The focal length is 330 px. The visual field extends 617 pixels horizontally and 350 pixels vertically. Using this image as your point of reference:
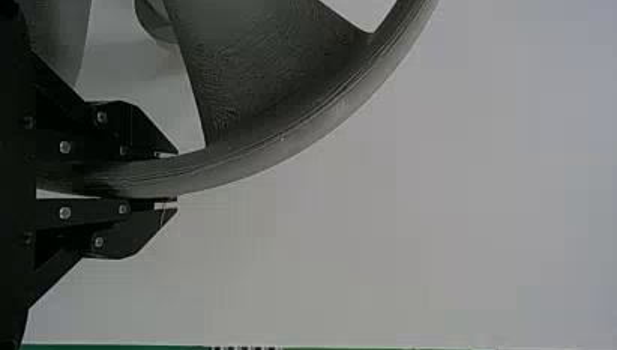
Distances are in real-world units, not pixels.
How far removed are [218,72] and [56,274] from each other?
9.1 centimetres

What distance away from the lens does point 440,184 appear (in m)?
0.318

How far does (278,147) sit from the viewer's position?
113mm

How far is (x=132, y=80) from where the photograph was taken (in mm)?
319

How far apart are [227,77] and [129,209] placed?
0.063m

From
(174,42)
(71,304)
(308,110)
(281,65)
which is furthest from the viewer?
(71,304)

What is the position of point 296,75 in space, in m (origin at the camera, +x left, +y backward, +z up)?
(0.005, -0.132, 0.040)

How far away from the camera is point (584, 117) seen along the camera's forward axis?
326 mm

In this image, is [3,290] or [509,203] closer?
[3,290]

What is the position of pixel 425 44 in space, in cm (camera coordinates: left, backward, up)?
(-11.8, -32.8, 13.2)

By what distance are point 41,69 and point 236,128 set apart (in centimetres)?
6.3

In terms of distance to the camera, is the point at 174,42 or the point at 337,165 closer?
the point at 174,42

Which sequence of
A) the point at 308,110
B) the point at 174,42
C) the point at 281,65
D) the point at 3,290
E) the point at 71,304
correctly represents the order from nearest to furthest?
the point at 3,290, the point at 308,110, the point at 281,65, the point at 174,42, the point at 71,304

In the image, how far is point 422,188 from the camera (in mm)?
317

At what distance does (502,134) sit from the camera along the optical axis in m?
0.323

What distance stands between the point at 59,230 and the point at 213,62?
0.083m

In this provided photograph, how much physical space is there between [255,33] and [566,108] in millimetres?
343

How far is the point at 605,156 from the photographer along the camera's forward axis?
0.324 meters

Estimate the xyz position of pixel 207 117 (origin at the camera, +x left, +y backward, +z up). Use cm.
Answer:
(4.1, -13.3, 2.3)

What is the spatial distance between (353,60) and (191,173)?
0.069 meters

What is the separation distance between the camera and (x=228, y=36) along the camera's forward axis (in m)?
0.132

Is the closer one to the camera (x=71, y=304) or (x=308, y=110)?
(x=308, y=110)

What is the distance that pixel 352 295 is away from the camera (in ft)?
1.010
